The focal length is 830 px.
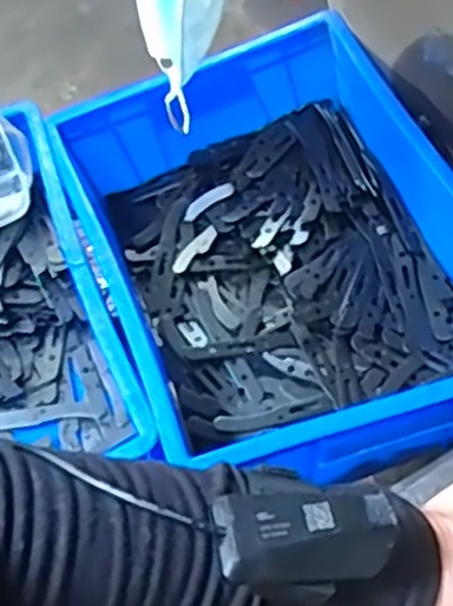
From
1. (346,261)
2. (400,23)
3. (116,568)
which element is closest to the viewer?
(116,568)

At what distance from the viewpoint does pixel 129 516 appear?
0.331m

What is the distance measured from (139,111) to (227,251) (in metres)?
0.160

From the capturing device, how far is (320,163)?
803mm

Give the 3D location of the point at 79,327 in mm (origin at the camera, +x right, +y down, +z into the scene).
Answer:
(-134, 22, 779)

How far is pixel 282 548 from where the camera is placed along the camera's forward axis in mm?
319

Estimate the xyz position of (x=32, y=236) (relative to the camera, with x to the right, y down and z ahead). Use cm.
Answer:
(-18.5, -6.5, 81.2)

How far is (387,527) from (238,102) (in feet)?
1.862

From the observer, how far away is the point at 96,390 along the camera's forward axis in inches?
29.67

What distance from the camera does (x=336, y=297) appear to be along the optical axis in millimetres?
726

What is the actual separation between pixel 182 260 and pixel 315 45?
246 mm

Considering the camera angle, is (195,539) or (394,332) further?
(394,332)

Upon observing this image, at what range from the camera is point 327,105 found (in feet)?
2.780

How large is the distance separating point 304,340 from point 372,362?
0.061 meters

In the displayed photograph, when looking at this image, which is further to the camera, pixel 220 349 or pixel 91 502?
pixel 220 349

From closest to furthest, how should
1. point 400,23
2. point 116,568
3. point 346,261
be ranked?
point 116,568 → point 400,23 → point 346,261

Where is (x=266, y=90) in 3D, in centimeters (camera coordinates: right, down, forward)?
(4.0, -21.3, 81.8)

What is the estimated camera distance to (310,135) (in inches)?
32.49

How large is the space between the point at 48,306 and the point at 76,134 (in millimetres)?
167

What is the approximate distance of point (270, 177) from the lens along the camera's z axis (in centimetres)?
80.9

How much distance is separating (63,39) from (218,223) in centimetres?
140.1

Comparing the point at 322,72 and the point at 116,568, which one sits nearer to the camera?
the point at 116,568

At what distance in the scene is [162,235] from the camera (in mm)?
791
